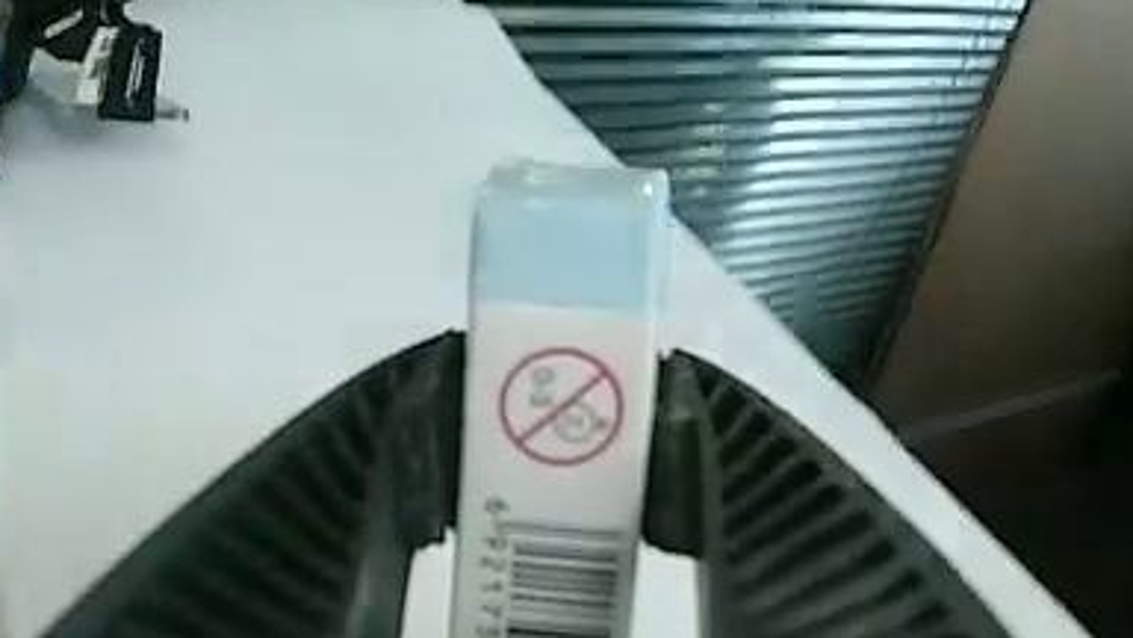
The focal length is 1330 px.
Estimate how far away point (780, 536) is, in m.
0.107
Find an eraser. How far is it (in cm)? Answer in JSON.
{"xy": [567, 252], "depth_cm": 12.5}
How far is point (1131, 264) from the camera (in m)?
1.444
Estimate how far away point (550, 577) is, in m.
0.131
